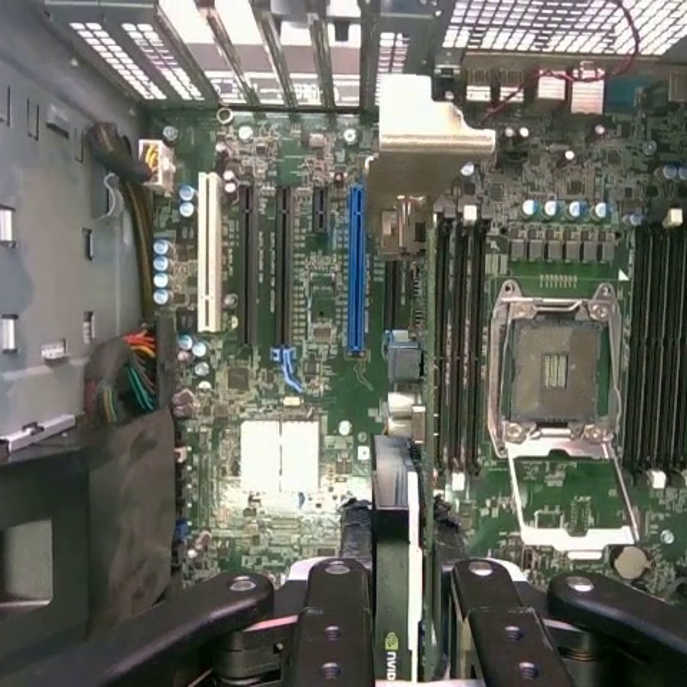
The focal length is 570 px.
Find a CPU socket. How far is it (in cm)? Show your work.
Pixel: (553, 347)
Endpoints: (553, 449), (556, 297)
Size in pixels = sqrt((556 - 553)^2 + (449 - 297)^2) = 152 px
Actual size: about 8.7 cm
Distance from the camera = focal length * actual size / size in pixels = 570 * 8.7 / 152 = 32.6 cm
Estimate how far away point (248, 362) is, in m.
0.322
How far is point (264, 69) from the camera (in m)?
0.261
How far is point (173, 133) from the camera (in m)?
0.311
